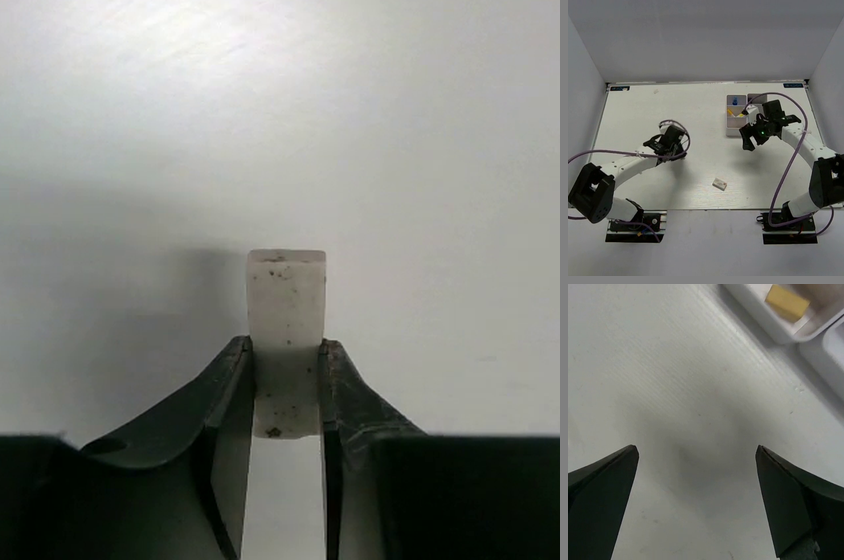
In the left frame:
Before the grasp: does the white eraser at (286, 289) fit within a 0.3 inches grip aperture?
No
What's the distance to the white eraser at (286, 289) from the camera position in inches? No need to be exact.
5 inches from the camera.
